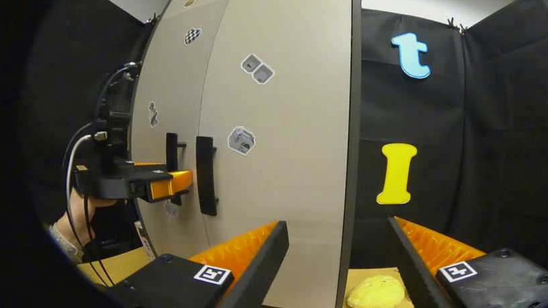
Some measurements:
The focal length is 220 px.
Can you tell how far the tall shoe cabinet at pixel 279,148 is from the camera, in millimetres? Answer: 323 mm
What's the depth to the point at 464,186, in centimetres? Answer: 64.9 cm
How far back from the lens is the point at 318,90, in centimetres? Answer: 29.8 cm
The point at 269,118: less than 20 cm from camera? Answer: No
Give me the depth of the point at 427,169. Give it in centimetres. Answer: 72.8 cm
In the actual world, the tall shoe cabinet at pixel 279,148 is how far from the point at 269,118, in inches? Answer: 2.1 in
